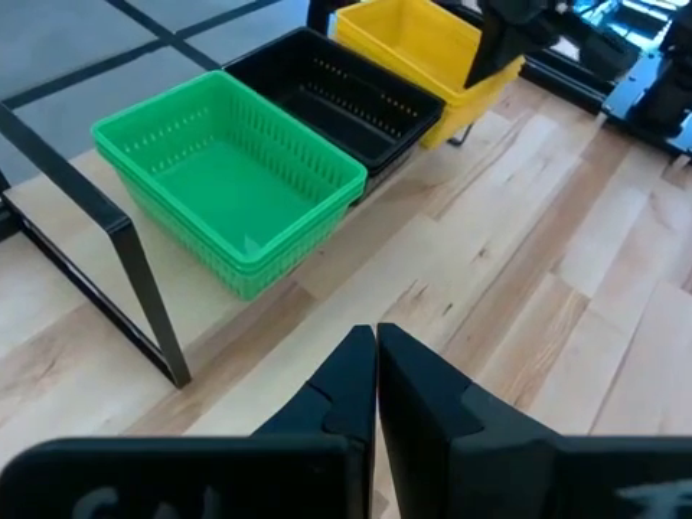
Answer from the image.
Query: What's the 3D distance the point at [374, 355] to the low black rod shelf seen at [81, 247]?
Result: 31.1 cm
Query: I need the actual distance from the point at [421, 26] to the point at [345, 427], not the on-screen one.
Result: 50.3 cm
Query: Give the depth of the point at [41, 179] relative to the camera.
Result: 35.6 cm
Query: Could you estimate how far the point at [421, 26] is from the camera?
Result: 48.4 cm
